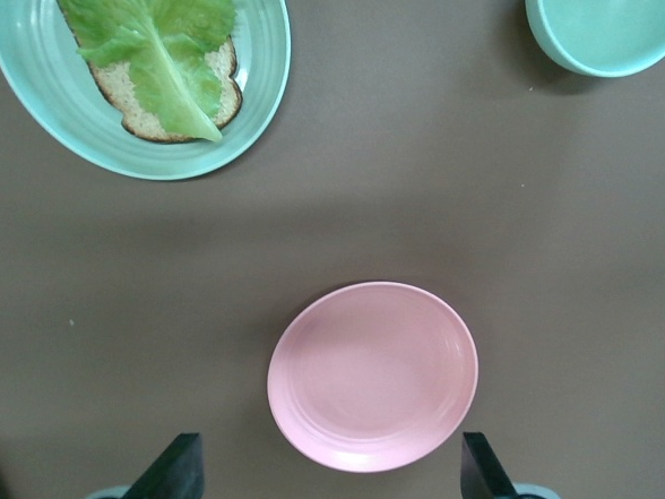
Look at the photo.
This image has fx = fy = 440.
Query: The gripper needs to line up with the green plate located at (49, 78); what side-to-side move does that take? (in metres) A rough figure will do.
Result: left 0.21 metres
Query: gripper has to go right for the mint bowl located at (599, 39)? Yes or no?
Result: yes
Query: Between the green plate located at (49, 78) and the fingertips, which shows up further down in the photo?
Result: the fingertips
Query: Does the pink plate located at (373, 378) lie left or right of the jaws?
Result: right
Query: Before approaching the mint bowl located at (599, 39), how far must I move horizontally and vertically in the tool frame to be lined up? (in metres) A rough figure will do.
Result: right 0.21 metres, then up 0.24 metres
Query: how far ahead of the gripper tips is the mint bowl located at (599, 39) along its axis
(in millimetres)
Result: about 216 millimetres
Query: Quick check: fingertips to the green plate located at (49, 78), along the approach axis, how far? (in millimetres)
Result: about 166 millimetres
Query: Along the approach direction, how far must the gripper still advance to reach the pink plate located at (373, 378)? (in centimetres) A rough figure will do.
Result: about 26 centimetres
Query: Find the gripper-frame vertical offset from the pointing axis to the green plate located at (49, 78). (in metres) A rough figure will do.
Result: up 0.19 metres
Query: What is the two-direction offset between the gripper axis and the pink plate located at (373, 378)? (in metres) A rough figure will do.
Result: right 0.02 metres, then down 0.06 metres
